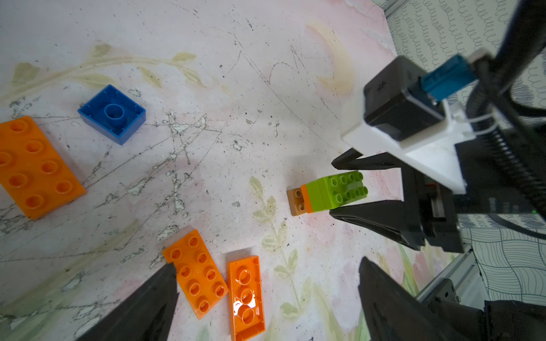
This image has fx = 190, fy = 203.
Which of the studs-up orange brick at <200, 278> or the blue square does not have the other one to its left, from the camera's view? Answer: the blue square
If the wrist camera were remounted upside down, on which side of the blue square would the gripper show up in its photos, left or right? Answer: left
